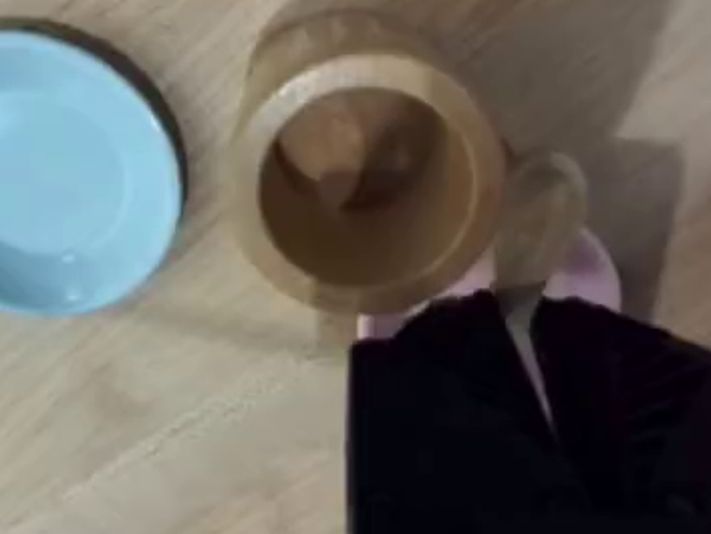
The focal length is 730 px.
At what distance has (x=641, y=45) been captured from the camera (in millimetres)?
199

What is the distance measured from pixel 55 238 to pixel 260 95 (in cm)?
9.3

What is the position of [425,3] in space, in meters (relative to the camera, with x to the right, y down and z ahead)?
(0.018, -0.069, 0.191)

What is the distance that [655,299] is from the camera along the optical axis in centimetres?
23.4

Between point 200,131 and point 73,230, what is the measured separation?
46 millimetres

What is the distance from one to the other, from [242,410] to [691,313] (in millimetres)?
149

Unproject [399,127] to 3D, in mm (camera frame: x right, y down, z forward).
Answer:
(12, -37, 194)

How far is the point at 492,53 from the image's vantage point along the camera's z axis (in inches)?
7.76

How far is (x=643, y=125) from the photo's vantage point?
0.209 metres

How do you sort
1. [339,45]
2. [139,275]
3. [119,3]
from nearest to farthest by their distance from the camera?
1. [339,45]
2. [119,3]
3. [139,275]

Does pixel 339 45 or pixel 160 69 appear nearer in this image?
pixel 339 45

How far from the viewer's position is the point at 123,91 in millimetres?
183

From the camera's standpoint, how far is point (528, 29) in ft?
0.641

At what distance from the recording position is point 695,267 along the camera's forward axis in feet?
0.755

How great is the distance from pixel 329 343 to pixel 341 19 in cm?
10.1

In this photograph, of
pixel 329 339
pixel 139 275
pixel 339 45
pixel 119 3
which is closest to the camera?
pixel 339 45

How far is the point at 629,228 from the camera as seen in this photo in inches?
8.77

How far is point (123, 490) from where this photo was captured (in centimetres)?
25.3

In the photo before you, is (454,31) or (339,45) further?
(454,31)

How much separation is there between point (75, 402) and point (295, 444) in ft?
0.240

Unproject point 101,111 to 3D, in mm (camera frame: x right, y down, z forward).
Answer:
(-66, -40, 189)

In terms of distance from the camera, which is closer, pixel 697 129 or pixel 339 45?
pixel 339 45
